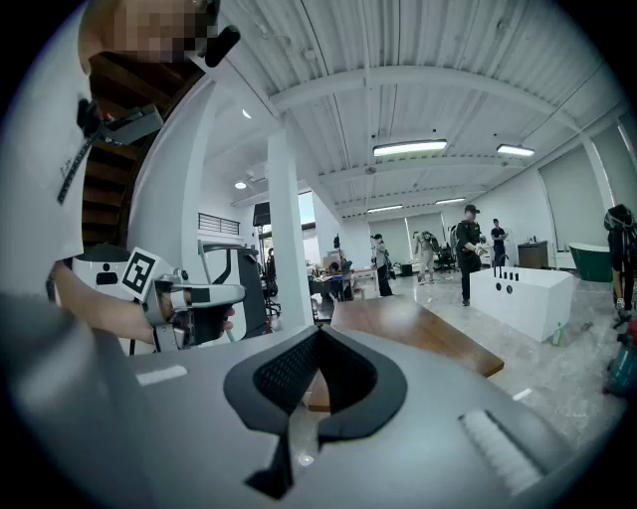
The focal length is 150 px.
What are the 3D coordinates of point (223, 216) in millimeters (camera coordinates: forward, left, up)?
(6924, 4990, 1941)

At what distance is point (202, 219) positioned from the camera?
19.558ft

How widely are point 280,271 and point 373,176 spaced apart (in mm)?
3043

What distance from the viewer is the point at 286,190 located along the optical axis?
1.369m

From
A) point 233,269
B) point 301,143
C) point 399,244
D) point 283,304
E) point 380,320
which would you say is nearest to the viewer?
point 380,320

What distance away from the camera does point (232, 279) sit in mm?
1139

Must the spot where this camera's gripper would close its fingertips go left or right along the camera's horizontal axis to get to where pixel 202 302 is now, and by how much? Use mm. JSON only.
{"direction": "left", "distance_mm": 146}

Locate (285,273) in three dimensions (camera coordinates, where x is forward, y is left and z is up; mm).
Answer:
(1353, 317, -187)

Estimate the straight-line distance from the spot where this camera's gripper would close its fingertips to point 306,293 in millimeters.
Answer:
1362

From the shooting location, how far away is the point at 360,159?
2.494m

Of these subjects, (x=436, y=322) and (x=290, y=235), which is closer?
(x=436, y=322)

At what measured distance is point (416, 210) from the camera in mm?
4343

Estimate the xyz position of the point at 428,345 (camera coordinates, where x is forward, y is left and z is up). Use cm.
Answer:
(45.5, -42.2, -35.7)

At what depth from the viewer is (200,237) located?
19.209 feet

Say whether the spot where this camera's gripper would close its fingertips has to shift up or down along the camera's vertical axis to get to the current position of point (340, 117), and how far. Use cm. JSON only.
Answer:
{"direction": "up", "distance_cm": 182.6}

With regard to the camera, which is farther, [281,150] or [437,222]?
[437,222]

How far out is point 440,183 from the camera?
3.307m

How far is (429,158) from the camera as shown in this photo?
2253mm

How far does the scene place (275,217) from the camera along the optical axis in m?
1.396

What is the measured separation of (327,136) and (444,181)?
354.1cm

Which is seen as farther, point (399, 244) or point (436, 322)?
point (399, 244)

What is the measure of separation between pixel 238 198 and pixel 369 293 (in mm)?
7663

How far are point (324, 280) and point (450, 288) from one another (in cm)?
324.1

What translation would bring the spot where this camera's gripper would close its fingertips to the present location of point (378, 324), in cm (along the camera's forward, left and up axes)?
(62.5, -32.2, -32.8)

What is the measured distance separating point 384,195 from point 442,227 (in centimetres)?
224.1

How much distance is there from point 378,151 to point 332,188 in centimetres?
184.9

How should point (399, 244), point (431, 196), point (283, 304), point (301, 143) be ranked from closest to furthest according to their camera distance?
point (283, 304) → point (301, 143) → point (431, 196) → point (399, 244)
